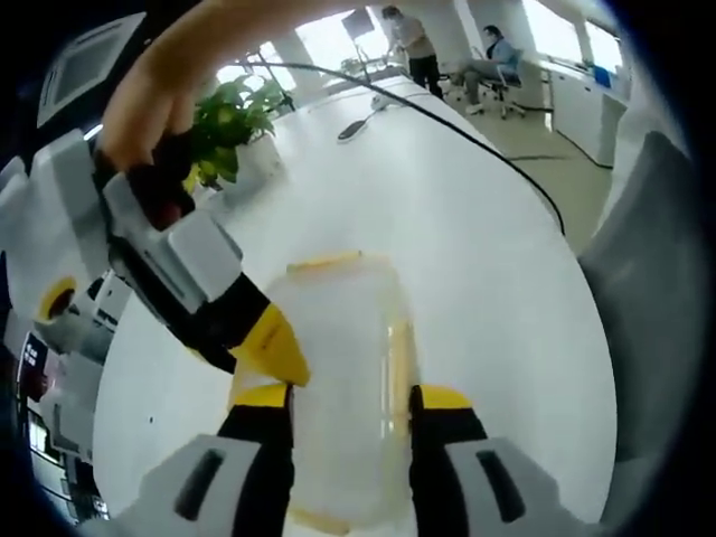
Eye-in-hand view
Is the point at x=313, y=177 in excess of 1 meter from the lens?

No

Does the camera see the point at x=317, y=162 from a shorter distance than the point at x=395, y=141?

No

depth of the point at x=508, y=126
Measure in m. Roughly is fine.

1.93

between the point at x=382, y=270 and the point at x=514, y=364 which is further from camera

point at x=382, y=270

